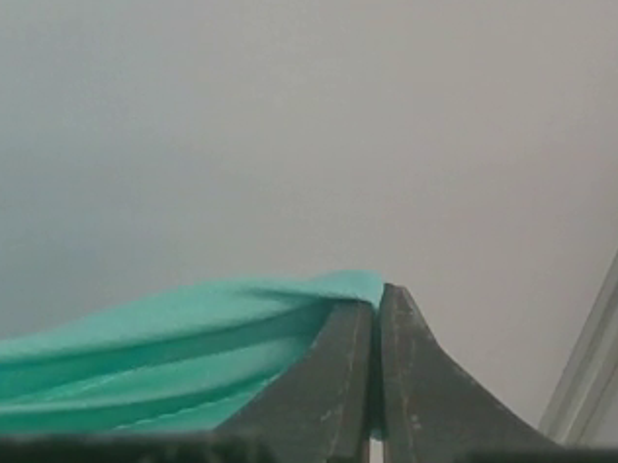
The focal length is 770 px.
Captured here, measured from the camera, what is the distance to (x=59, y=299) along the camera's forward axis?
0.421 metres

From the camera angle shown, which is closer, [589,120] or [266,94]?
[266,94]

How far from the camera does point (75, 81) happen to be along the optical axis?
34.7 centimetres

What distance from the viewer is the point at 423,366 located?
0.333 ft

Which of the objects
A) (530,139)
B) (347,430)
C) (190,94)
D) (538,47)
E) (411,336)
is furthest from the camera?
(530,139)

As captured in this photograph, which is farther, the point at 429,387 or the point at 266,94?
the point at 266,94

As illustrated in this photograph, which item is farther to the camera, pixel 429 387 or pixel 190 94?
pixel 190 94

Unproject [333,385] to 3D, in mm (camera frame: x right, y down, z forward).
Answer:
(3, 19, 95)

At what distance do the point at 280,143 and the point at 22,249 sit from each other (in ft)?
0.456

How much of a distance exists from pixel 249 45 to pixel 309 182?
0.087 meters

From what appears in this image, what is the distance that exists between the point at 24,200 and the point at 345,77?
16.5 cm

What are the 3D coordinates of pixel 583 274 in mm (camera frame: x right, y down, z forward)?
(195, 30, 526)

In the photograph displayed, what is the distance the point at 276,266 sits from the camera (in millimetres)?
445

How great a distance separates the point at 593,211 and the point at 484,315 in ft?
0.340

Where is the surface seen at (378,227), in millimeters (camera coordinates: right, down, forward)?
(42, -3, 447)

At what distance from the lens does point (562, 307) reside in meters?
0.543

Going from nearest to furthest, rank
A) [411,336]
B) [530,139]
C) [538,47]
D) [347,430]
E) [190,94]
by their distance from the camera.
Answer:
[347,430]
[411,336]
[190,94]
[538,47]
[530,139]

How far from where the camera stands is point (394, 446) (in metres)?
0.077

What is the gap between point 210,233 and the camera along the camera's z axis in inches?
16.48

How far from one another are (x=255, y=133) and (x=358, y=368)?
0.295 m

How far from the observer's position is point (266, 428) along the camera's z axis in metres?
0.082

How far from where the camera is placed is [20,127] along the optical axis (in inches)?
13.95

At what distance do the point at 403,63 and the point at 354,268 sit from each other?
0.136 m
